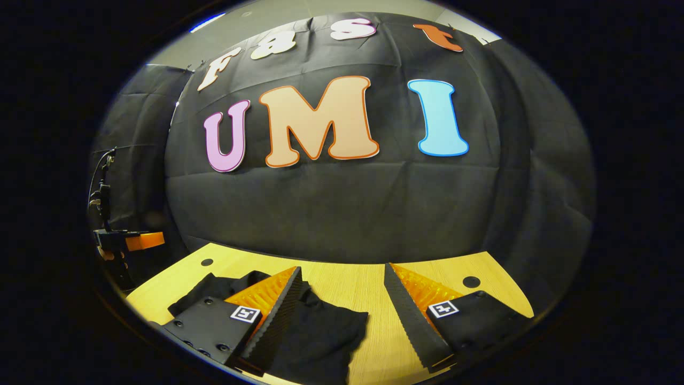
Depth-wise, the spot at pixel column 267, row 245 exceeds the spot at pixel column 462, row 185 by 168 millimeters.
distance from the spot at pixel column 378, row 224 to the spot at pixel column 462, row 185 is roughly 309 millimeters
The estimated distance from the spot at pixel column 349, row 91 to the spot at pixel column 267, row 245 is 662 millimeters.
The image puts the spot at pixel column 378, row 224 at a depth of 527 millimeters.
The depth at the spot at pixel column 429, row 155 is 446 millimeters.
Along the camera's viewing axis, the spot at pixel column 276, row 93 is 436 millimeters out.
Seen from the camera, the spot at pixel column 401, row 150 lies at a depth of 459 millimeters.
